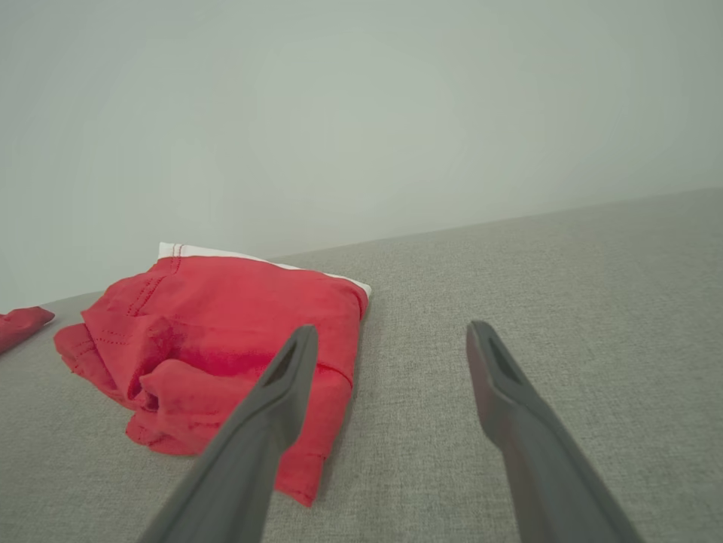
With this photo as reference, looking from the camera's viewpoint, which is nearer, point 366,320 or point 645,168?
point 366,320

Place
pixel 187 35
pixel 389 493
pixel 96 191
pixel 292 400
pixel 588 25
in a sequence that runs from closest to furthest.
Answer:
pixel 292 400 → pixel 389 493 → pixel 588 25 → pixel 187 35 → pixel 96 191

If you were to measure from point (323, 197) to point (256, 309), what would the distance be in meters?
0.367

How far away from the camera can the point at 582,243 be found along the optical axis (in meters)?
0.305

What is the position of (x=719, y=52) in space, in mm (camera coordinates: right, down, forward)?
(413, -256, 404)

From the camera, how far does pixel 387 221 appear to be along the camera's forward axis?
1.903ft

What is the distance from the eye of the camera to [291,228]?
61.5 cm

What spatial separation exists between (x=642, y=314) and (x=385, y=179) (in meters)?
0.393

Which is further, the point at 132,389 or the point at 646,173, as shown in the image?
the point at 646,173

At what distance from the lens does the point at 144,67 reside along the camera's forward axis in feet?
1.749

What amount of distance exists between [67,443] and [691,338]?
393mm

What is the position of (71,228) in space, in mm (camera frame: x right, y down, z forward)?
(-510, -75, 686)

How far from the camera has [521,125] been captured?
1.583ft

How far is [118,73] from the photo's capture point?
1.784 feet

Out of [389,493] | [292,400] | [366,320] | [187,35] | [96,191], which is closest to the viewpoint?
[292,400]

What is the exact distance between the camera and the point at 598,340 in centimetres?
20.5

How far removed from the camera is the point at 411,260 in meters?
0.350

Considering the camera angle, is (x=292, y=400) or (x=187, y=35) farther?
(x=187, y=35)

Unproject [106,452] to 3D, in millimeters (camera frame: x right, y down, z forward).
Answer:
(-158, 112, 228)

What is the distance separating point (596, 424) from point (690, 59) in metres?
0.490

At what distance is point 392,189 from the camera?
554 mm

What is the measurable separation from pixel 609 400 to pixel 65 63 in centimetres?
74.4

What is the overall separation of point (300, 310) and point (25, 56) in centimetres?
62.8
